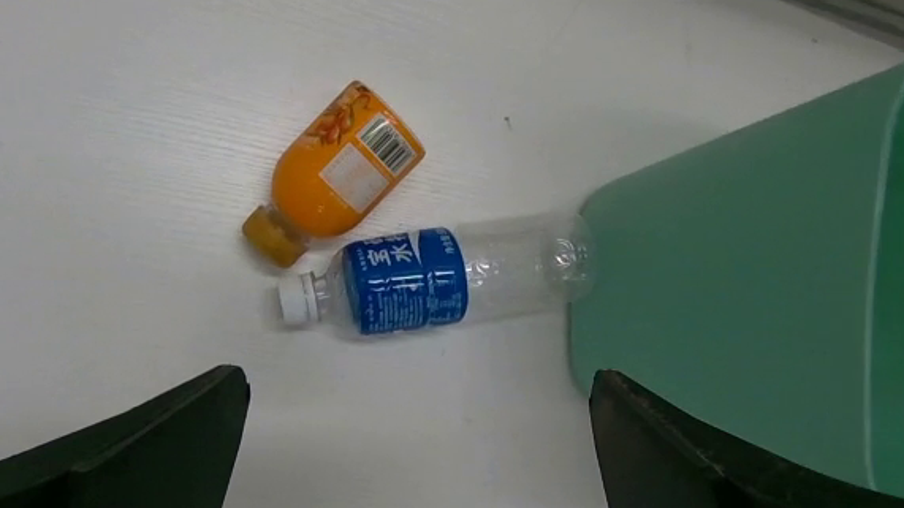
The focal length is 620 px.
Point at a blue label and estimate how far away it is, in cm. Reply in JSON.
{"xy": [406, 277], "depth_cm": 38.5}
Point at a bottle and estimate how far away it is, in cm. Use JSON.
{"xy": [357, 151], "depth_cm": 36.7}
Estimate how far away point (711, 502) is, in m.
0.084
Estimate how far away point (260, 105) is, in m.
0.413
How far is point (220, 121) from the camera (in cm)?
40.7
